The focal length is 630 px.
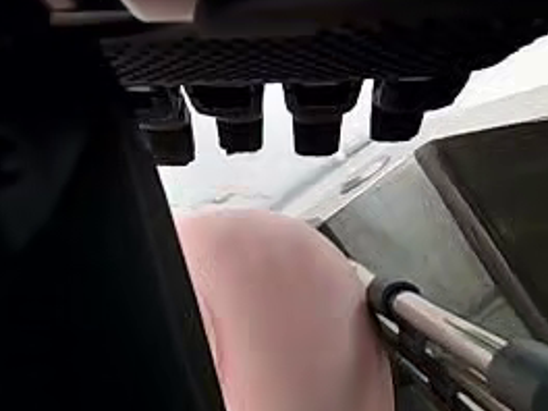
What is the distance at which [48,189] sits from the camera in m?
0.05

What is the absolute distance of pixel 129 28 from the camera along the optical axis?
0.08 meters

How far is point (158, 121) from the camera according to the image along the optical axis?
136mm

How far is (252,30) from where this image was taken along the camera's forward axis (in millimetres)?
80

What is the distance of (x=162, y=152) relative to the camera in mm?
146

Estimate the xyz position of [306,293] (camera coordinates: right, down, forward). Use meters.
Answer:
(0.008, 0.022, 0.157)

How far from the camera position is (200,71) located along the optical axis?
0.316ft

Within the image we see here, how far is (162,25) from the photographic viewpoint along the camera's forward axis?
0.08 meters

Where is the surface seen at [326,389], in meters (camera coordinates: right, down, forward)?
(0.013, 0.045, 0.150)

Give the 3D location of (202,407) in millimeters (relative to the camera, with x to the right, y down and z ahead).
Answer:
(-7, 20, 60)

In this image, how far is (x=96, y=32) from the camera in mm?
74

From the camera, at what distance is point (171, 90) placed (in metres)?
0.12
